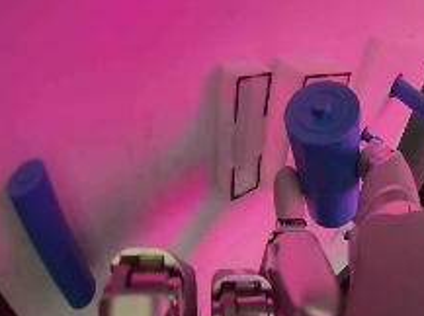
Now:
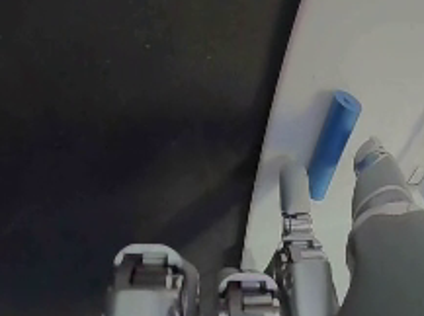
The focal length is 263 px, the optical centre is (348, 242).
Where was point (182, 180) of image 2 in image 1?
out of view
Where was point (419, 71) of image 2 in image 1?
[151, 44]
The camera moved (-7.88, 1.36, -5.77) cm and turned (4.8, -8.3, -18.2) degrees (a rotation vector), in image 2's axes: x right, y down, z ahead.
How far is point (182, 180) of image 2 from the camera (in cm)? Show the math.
In image 1: out of view, so can't triangulate
Depth by eye ≈ 11.0 cm
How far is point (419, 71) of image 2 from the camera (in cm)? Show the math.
In image 1: (151, 44)
Lens distortion: too large to triangulate
Depth by eye ≈ 13.7 cm
